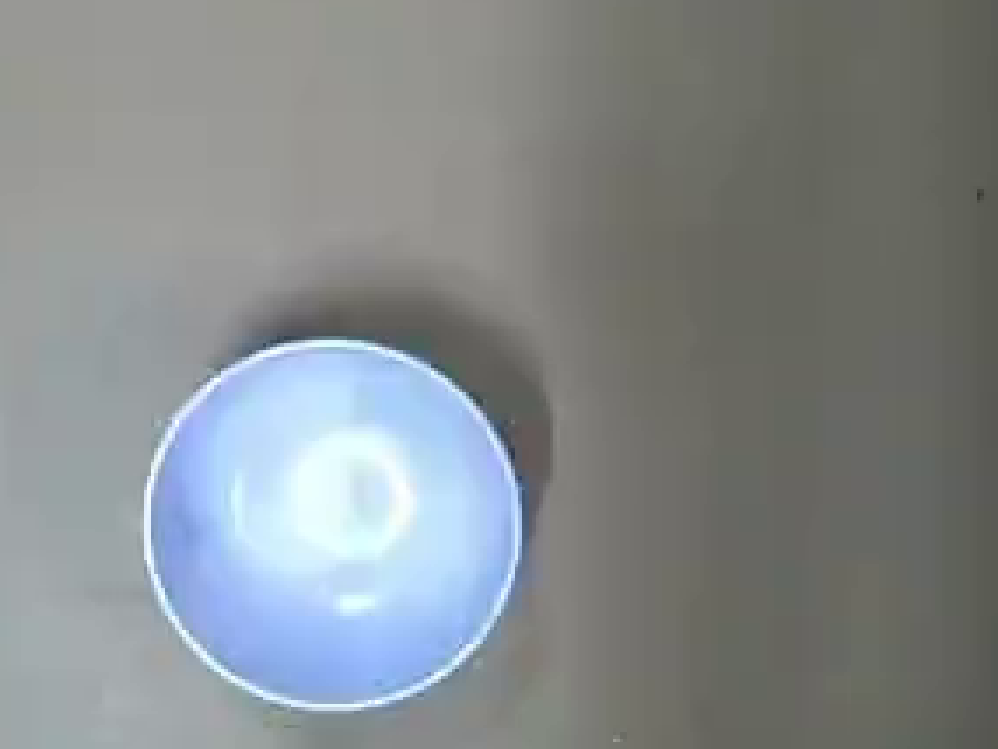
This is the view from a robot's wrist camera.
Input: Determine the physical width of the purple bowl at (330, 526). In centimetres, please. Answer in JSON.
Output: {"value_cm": 13.8}
